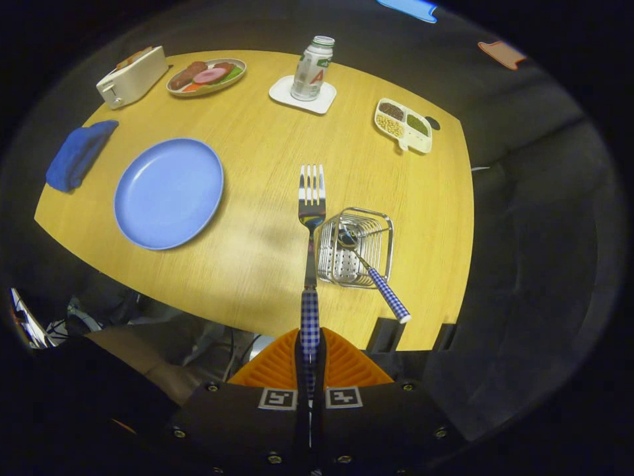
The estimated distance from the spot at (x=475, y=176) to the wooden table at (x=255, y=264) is 84 cm.
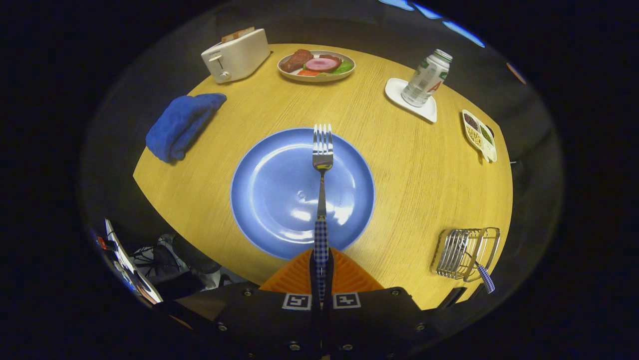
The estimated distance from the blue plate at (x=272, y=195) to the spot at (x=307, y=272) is 16 cm.
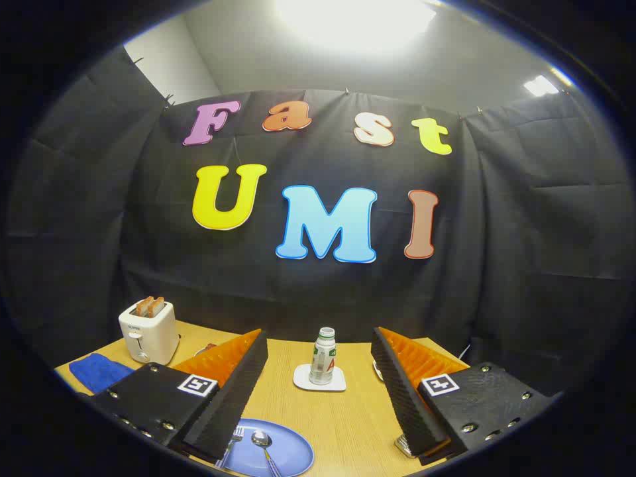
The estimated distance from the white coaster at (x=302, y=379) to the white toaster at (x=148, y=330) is 42 cm.
